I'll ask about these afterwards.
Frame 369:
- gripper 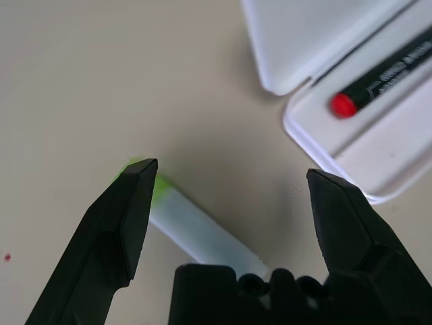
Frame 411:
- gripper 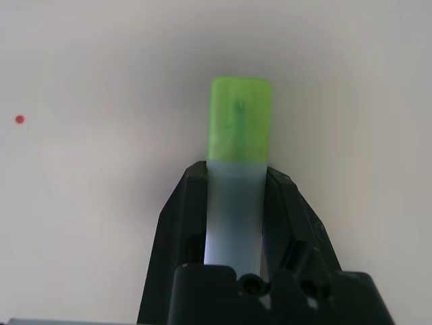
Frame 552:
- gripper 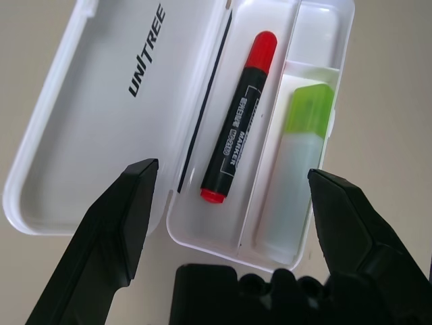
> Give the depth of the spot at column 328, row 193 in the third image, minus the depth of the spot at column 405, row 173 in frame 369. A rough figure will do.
-5 cm
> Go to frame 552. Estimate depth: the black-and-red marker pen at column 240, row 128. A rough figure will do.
17 cm
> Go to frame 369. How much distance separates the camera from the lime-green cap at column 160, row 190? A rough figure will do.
17 cm
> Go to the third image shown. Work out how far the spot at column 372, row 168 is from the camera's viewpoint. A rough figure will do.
17 cm
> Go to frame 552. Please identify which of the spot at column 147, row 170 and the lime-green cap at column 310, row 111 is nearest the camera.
the spot at column 147, row 170
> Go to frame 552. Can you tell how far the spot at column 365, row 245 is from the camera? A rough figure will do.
8 cm
